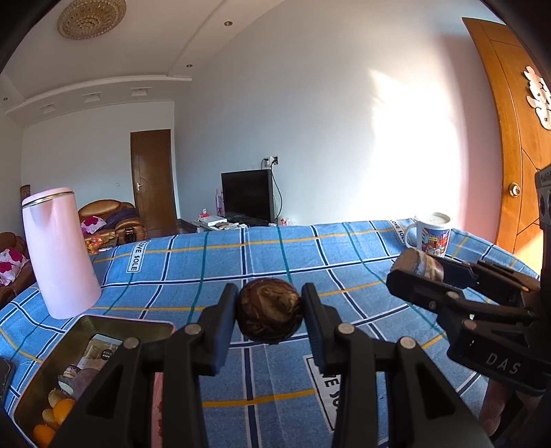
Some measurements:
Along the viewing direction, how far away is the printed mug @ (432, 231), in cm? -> 34.5 centimeters.
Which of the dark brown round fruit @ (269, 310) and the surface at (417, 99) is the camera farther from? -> The surface at (417, 99).
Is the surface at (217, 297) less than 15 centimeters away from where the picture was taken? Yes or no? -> No.
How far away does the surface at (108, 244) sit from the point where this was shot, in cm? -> 209.2 centimeters.
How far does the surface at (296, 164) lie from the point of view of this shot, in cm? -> 157.2 centimeters.
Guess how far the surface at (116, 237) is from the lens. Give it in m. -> 2.376 meters.
